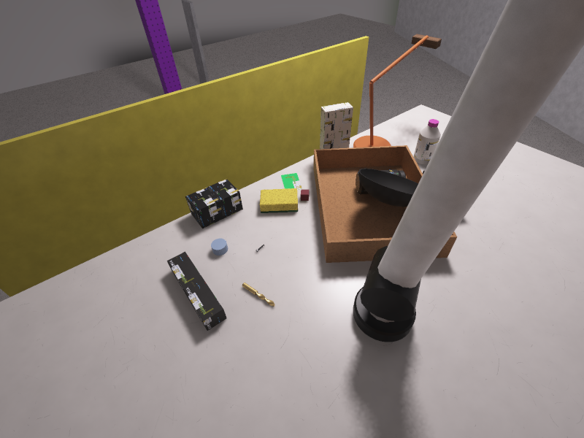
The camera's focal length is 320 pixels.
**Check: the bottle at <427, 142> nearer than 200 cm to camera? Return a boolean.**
true

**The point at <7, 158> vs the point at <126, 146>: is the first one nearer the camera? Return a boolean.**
true

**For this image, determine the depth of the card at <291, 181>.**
about 102.5 cm

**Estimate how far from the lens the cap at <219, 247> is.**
about 80.4 cm

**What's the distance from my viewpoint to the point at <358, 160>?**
about 104.8 cm

